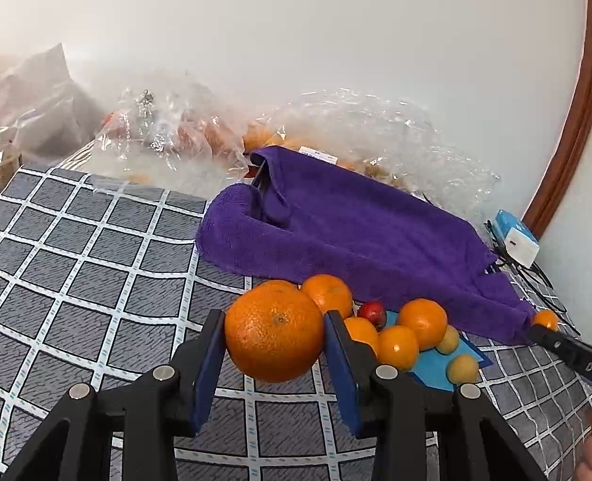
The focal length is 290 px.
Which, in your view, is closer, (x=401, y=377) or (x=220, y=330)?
(x=401, y=377)

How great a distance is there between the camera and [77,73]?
374mm

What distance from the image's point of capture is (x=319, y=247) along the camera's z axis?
0.685 ft

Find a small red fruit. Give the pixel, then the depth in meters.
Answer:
[373,313], 0.200 meters

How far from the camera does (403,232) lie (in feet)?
1.168

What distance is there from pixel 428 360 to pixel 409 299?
2.10 inches

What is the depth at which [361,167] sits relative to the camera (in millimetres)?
445

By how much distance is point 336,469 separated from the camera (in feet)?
0.378

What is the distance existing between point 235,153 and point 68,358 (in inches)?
9.26

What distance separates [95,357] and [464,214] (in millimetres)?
580

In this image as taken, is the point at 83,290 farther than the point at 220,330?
Yes

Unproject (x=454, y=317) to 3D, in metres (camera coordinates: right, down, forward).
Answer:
(0.147, 0.070, 0.233)

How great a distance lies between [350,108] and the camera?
0.411 m

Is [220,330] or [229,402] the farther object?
[229,402]

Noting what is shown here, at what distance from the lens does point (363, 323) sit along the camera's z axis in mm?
176

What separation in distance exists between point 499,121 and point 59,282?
745mm

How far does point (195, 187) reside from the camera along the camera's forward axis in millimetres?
275

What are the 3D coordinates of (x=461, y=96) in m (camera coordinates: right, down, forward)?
(0.332, -0.281, 0.454)

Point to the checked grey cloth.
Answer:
[58, 284]
